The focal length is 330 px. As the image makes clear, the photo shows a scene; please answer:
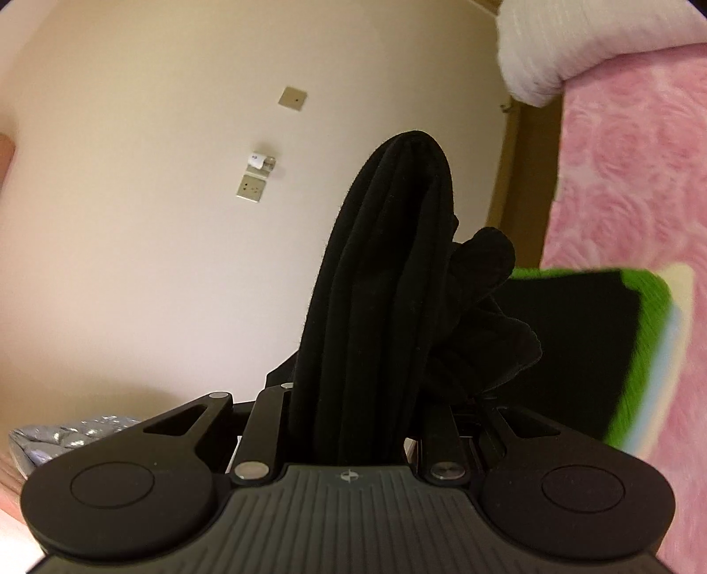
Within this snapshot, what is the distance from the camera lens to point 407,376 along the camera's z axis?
0.075 metres

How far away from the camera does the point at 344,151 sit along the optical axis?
1207 millimetres

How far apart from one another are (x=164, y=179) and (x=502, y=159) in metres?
1.514

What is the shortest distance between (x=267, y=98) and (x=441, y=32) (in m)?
0.990

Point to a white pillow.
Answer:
[574,39]

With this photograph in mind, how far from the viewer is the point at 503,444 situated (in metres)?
0.065

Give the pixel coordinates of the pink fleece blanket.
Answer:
(627, 186)

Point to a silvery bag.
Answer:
(66,434)

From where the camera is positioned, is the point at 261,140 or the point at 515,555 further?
the point at 261,140

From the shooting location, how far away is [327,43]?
113.0cm

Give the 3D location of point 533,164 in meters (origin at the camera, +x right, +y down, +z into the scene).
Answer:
(0.825, -0.619, 1.238)

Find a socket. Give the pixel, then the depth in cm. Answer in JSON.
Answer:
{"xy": [251, 188], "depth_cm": 113.7}

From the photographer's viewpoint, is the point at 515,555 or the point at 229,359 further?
the point at 229,359

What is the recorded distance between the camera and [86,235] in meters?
0.997

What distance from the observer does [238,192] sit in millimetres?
1132

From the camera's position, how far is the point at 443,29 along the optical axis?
123.8 cm

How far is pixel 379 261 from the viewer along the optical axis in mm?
76

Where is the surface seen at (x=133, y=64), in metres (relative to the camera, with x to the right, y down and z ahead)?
(-0.958, -1.056, 0.946)

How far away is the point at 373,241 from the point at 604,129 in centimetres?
51.9

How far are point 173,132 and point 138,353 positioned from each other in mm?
878

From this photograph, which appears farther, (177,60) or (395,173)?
(177,60)
